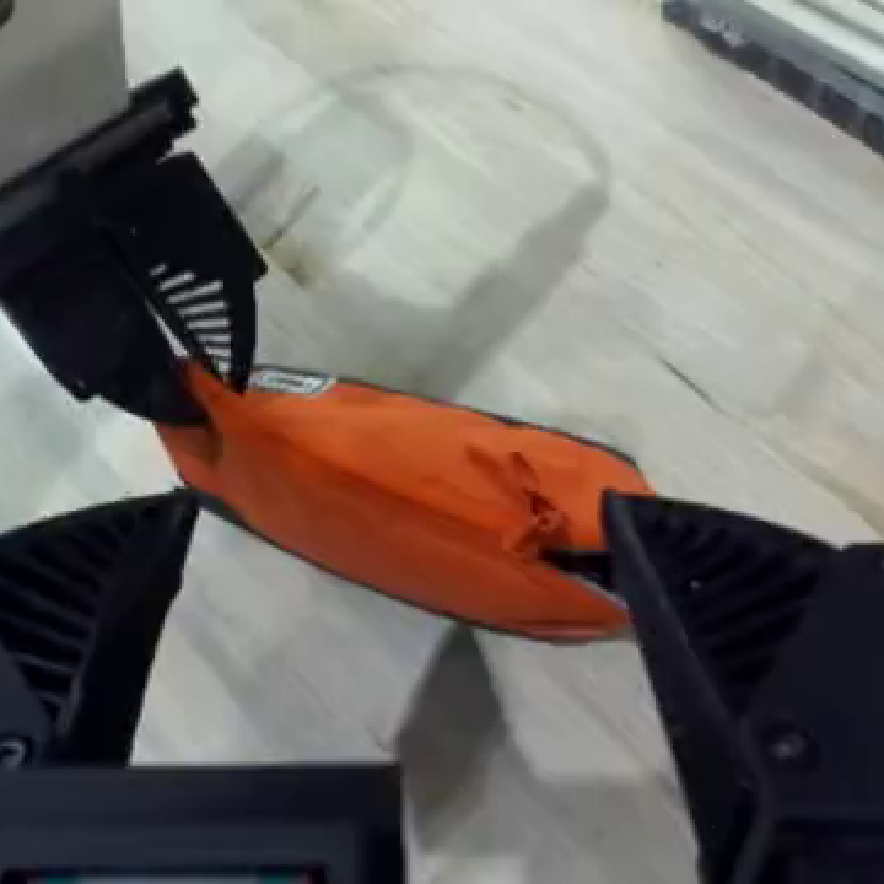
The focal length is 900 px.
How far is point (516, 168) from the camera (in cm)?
45.8
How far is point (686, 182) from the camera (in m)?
0.432
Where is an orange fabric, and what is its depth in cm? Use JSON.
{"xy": [421, 494], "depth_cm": 32.7}
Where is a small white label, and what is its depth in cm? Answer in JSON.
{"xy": [273, 379], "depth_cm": 40.3}
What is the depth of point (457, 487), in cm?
32.4
